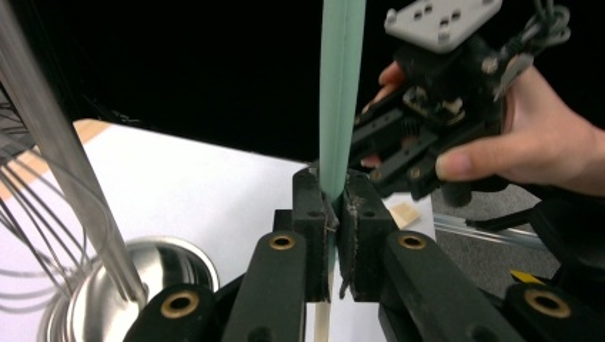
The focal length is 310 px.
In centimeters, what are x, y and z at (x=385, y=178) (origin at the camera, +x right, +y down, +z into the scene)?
(5.1, 0.4, 19.1)

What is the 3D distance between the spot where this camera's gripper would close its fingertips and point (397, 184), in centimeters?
9.4

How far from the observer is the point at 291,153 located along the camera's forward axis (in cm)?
128.9

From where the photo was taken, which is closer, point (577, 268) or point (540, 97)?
point (540, 97)

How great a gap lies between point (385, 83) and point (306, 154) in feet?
3.472

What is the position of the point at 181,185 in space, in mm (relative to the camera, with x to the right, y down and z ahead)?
(-158, 19, 404)

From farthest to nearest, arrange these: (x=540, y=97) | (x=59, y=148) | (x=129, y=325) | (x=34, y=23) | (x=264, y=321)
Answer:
(x=34, y=23), (x=129, y=325), (x=540, y=97), (x=59, y=148), (x=264, y=321)

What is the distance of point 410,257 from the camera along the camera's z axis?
0.066 meters

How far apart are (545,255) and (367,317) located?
1222mm

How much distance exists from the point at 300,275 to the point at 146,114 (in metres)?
1.455

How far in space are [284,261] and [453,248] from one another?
1243 mm

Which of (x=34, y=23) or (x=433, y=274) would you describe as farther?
(x=34, y=23)

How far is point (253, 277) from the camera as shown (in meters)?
0.060

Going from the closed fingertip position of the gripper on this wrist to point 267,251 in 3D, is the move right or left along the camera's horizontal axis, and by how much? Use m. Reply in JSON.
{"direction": "left", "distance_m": 0.017}

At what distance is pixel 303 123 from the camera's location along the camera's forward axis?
3.880 feet

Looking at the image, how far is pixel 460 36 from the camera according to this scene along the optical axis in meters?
0.148

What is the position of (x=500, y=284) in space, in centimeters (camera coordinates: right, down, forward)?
(67.2, 38.4, 104.6)

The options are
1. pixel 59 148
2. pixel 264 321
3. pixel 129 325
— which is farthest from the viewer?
pixel 129 325

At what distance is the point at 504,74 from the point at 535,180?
0.290ft

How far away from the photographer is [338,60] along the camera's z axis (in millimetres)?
74

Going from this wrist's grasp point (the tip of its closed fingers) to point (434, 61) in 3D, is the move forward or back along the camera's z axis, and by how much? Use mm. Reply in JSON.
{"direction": "forward", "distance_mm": 51}

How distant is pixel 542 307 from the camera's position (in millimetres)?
53

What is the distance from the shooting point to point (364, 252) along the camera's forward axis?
0.079 metres

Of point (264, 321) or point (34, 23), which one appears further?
point (34, 23)

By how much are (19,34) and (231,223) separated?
265mm

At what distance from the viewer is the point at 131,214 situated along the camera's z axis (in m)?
0.362

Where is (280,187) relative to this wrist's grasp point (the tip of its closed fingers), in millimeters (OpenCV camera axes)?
(-39, 14, 304)
